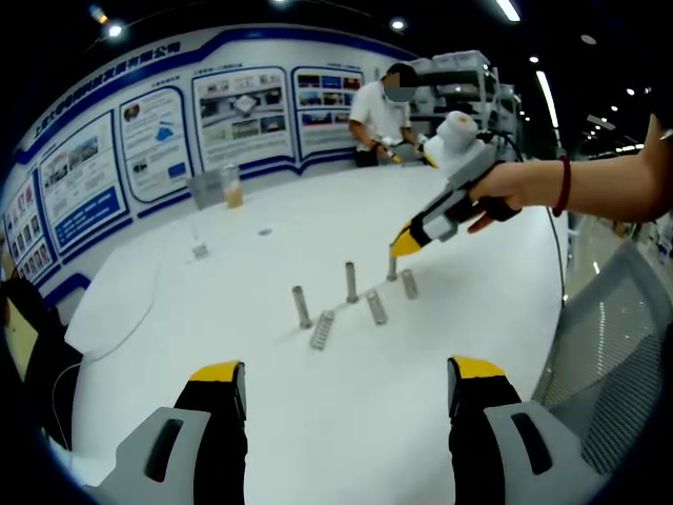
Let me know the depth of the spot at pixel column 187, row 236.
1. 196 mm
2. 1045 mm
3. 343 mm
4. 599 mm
4. 599 mm
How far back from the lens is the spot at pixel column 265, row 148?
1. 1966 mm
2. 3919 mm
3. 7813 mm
1. 1966 mm
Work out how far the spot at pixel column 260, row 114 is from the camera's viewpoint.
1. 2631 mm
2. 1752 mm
2. 1752 mm
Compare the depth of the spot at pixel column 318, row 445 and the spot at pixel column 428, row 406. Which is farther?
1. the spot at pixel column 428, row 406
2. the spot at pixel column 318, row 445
1. the spot at pixel column 428, row 406
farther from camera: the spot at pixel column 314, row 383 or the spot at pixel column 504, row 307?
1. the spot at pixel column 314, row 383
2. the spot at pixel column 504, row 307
2. the spot at pixel column 504, row 307
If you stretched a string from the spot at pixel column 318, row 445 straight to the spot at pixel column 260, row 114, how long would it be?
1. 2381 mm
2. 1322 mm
1. 2381 mm
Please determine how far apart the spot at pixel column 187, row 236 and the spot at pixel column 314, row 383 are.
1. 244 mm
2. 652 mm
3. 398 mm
2. 652 mm
